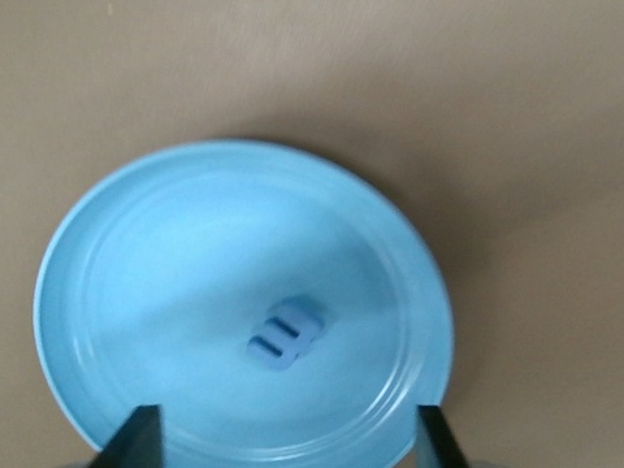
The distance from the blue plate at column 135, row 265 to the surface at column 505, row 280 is 18.0 centimetres.
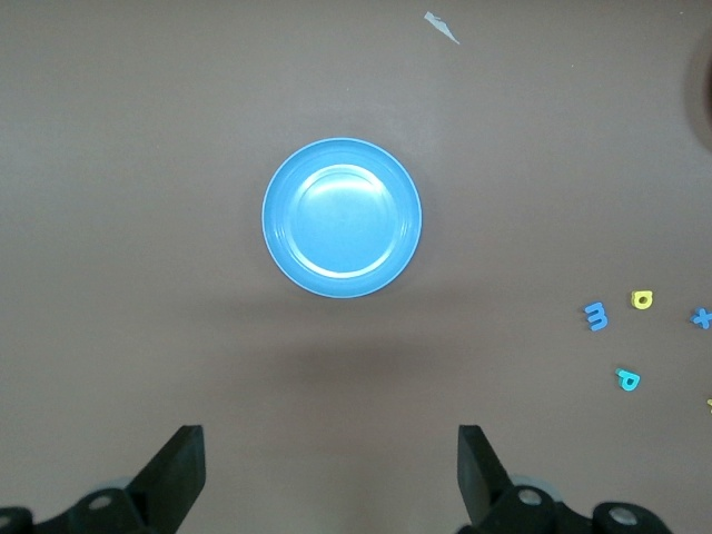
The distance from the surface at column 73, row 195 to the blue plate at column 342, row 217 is 34.4 centimetres.
